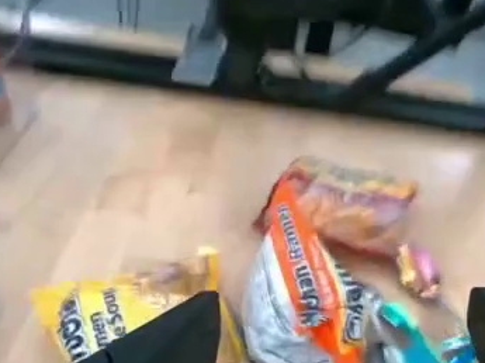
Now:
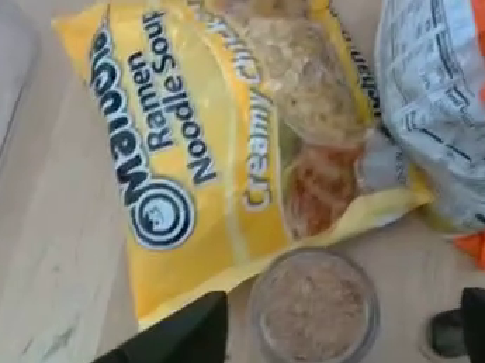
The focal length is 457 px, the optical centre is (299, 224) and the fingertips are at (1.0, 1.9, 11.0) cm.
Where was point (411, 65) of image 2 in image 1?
[259, 315]
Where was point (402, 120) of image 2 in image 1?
[258, 346]
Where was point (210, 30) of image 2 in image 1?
[145, 300]
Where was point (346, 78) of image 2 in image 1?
[227, 329]
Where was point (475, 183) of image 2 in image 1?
out of view
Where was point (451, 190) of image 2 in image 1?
out of view
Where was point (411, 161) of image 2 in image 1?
out of view
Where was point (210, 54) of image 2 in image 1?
[143, 314]
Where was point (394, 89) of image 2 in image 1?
[252, 328]
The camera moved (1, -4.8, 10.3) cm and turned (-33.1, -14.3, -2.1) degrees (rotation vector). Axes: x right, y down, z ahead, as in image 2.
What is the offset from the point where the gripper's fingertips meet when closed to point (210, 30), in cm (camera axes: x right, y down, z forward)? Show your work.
In image 1: (145, 300)
Lens distortion: small
With the camera's turn undone = (145, 300) rotated by (33.1, 14.3, 2.1) degrees = (263, 22)
Shift in x = 263 - 210 = 53 px
Pixels from centre = 263 - 299 = -36 px
Depth = (focal length * move right - pixels from centre * move ahead) / shift = (457 * 1 - (-36) * 10.3) / 53 = (457 - (-370.8)) / 53 = 827.8 / 53 = 15.6 cm
Right of the camera = (x - centre x) * depth / focal length = (210 - 299) * 15.6 / 457 = -3.0 cm
Down from the camera = (y - centre y) * depth / focal length = (30 - 224) * 15.6 / 457 = -6.6 cm
From the fingertips = (right, down, depth) - fingertips = (-3.0, -6.6, 15.6) - (1.0, 1.9, 11.0) = (-4.0, -8.5, 4.6) cm
Would closing now pinch that exact spot? no
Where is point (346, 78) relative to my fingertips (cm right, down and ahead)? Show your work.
In image 1: (227, 329)
Lens distortion: small, but the parallax is too slight for a reliable depth
Estimated depth ≈ 18.4 cm
Right of the camera = (x - centre x) * depth / focal length = (346 - 299) * 18.4 / 457 = 1.9 cm
Down from the camera = (y - centre y) * depth / focal length = (78 - 224) * 18.4 / 457 = -5.9 cm
From the fingertips = (right, down, depth) - fingertips = (1.9, -5.9, 18.4) - (1.0, 1.9, 11.0) = (0.9, -7.8, 7.4) cm
Would closing now pinch that exact spot? no
